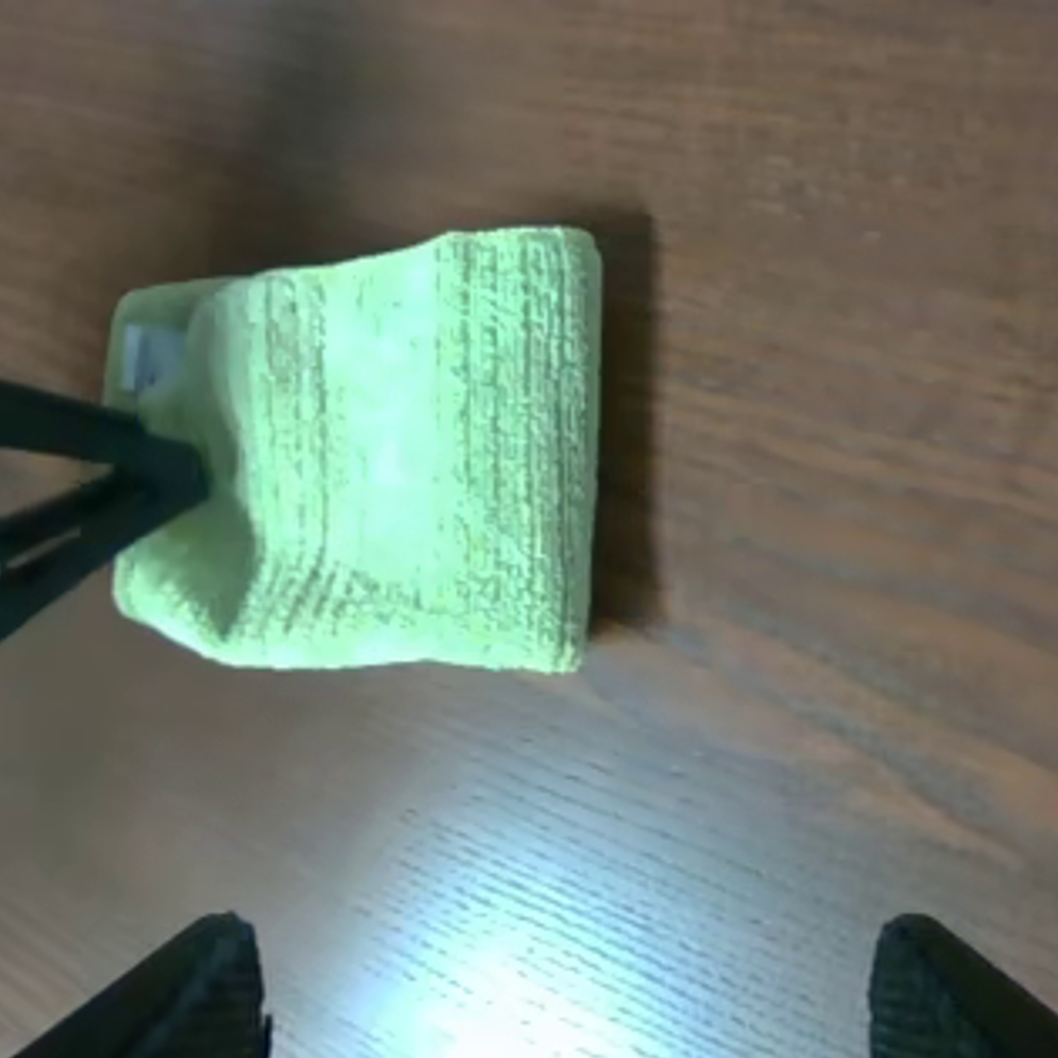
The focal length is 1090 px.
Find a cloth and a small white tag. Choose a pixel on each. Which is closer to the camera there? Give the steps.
Cloth: at (374, 384), depth ~ 28.9 cm
Small white tag: at (149, 340), depth ~ 33.3 cm
Compare the depths: 28.9 < 33.3
Answer: cloth
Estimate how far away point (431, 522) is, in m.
0.279
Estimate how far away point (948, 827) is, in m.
0.259
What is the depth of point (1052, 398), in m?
0.256
